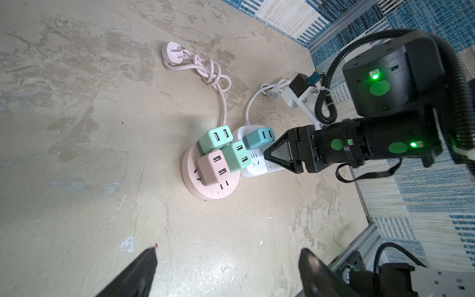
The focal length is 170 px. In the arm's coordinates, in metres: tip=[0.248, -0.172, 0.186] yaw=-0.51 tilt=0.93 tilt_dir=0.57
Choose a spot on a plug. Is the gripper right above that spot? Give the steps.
Plug: pixel (218, 136)
Where the gripper would land: (158, 217)
Gap right in the picture ≈ 0.057 m
Gap up in the picture ≈ 0.104 m
Picture right, in the arm's axes = (cos(yaw), sin(yaw)) = (cos(-0.51), sin(-0.51)) = (0.873, -0.488)
Picture up, in the arm's axes = (-sin(yaw), cos(yaw)) = (0.488, 0.873)
Move = gap right · picture right + gap up · picture up = 0.057 · (0.873, -0.488) + 0.104 · (0.488, 0.873) = (0.101, 0.063) m
Goal = tip + move = (0.248, -0.172) + (0.101, 0.063) = (0.349, -0.109) m
Distance to move = √(0.101² + 0.063²) = 0.119 m
Lined up (within 0.02 m)? 0.119 ≥ 0.02, so no
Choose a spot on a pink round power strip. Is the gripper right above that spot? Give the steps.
Pink round power strip: pixel (213, 192)
Where the gripper would land: (158, 217)
Gap right in the picture ≈ 0.072 m
Gap up in the picture ≈ 0.032 m
Picture right, in the arm's axes = (cos(yaw), sin(yaw)) = (cos(-0.51), sin(-0.51)) = (0.873, -0.488)
Picture up, in the arm's axes = (-sin(yaw), cos(yaw)) = (0.488, 0.873)
Move = gap right · picture right + gap up · picture up = 0.072 · (0.873, -0.488) + 0.032 · (0.488, 0.873) = (0.078, -0.007) m
Goal = tip + move = (0.248, -0.172) + (0.078, -0.007) = (0.326, -0.179) m
Distance to move = √(0.078² + (-0.007)²) = 0.078 m
Lined up (within 0.02 m)? 0.078 ≥ 0.02, so no
